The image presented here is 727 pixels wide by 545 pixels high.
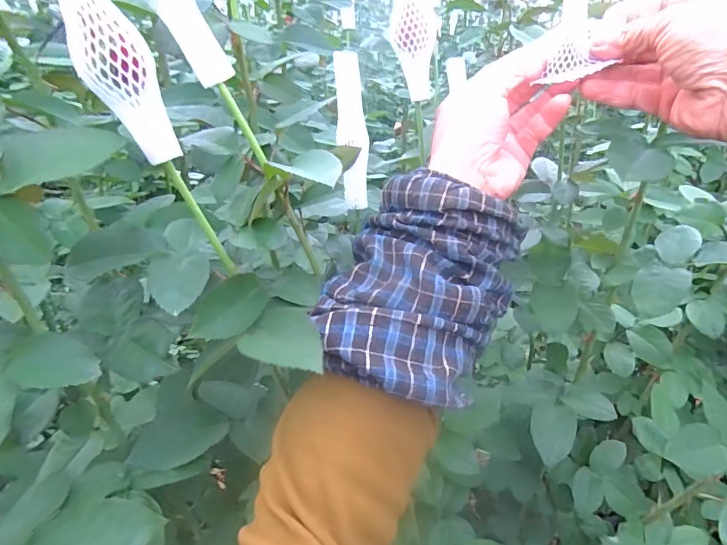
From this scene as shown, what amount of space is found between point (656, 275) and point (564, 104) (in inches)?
5.72

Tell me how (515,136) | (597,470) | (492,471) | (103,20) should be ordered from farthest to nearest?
(492,471) > (597,470) > (515,136) > (103,20)

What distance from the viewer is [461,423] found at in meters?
0.380

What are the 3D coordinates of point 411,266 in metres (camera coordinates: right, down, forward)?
(0.027, -0.003, 0.243)

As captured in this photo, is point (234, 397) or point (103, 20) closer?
point (103, 20)

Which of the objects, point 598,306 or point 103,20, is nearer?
point 103,20

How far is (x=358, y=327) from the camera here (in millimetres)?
224

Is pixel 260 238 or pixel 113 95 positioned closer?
pixel 113 95

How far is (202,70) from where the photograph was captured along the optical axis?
239mm

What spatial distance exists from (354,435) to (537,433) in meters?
0.209

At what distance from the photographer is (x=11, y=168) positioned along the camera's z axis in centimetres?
18.5

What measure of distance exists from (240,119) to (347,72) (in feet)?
0.308

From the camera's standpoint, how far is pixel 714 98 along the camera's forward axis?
0.212 meters

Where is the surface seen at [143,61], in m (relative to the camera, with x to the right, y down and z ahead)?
(-0.088, -0.085, 0.194)

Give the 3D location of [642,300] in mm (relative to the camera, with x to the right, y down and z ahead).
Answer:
(197, 20, 304)

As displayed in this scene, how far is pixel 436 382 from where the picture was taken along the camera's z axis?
22.3cm

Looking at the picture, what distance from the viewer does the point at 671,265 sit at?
0.325 metres

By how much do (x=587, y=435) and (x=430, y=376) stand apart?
12.83 inches

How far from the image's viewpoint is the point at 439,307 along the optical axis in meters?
0.234

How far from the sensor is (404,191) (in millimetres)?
258

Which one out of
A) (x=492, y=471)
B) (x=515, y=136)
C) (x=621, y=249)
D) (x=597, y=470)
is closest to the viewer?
(x=515, y=136)

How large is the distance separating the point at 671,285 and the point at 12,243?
14.69 inches

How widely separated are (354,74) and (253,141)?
9.7cm
